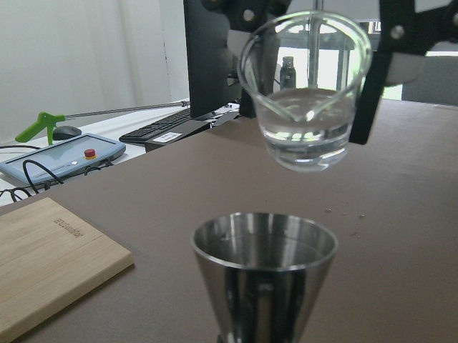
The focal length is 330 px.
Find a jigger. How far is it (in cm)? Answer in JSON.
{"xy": [265, 262], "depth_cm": 13.8}
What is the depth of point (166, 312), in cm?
34.7
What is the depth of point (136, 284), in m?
0.385
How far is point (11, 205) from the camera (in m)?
0.560
